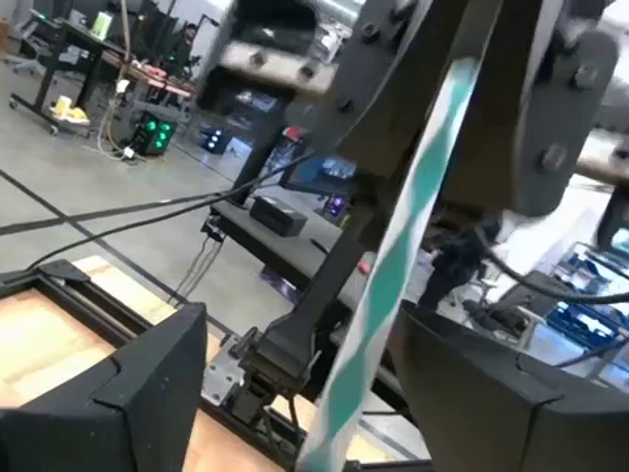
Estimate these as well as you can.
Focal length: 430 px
Vertically, in the tool's frame, how far is it from the tool tip's line to the teal-and-white striped rod (m)? -> Up by 0.023 m.
Relative to the gripper, is the teal-and-white striped rod on the left? Reply YES or NO. -> NO.
